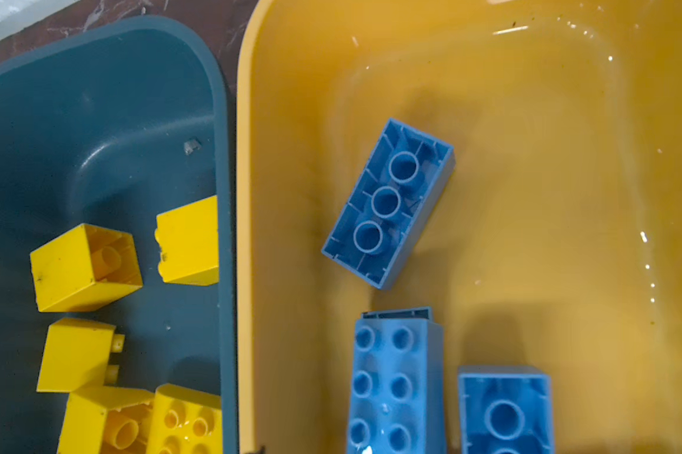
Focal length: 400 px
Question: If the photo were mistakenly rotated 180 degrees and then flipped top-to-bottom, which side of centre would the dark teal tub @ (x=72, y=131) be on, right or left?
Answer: right

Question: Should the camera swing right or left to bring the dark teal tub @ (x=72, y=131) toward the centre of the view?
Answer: left

